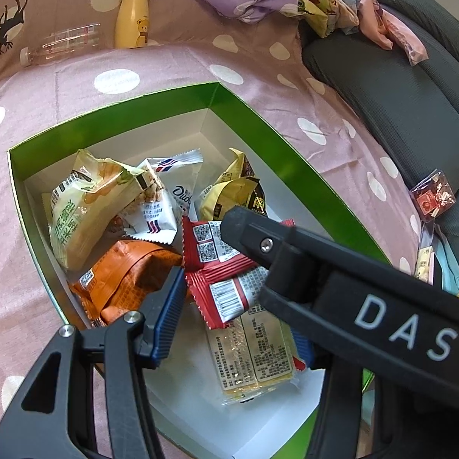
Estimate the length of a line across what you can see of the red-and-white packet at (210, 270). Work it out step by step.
Actual size ~ 4.7 cm
Endpoints: (183, 242), (248, 309)
Apparent size = sqrt((248 - 183)**2 + (309 - 242)**2) = 93 px
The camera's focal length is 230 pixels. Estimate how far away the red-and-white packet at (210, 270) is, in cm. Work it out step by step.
Depth = focal length * actual size / apparent size = 230 * 4.7 / 93 = 11.6 cm
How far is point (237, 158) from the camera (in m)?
0.173
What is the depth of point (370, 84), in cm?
51.6
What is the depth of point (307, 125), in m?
0.392
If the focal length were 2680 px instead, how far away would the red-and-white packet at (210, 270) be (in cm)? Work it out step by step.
Depth = focal length * actual size / apparent size = 2680 * 4.7 / 93 = 135.4 cm
